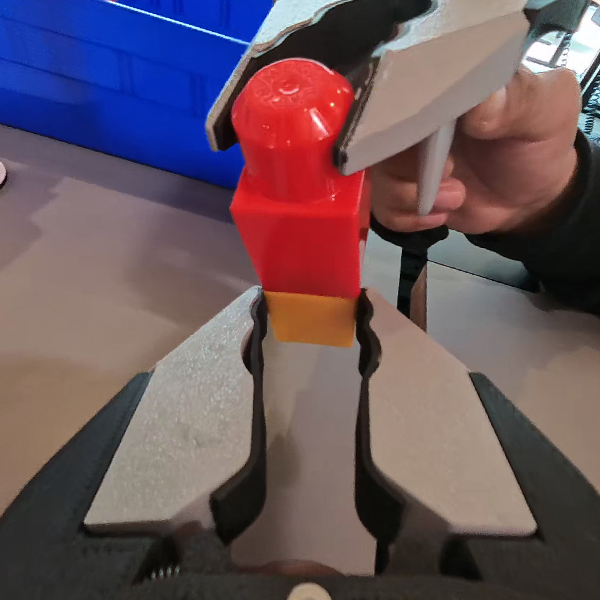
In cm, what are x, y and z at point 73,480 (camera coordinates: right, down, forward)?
(-3.8, 3.1, 6.9)

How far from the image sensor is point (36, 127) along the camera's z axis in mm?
319

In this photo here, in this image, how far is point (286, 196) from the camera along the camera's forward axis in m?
0.096

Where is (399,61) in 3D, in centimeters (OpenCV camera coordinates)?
(2.1, -5.0, 8.9)

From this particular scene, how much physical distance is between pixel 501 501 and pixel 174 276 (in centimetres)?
21.9

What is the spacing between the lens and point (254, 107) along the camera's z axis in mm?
86

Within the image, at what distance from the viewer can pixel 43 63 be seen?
279mm

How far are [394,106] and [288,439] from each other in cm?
14.8

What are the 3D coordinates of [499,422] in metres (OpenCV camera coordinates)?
(0.040, 0.025, 0.078)

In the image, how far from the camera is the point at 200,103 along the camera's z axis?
0.902ft

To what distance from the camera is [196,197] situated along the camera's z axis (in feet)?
1.012

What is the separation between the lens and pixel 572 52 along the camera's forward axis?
3.931m

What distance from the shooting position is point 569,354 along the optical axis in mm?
264

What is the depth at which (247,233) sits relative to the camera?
10.6 centimetres
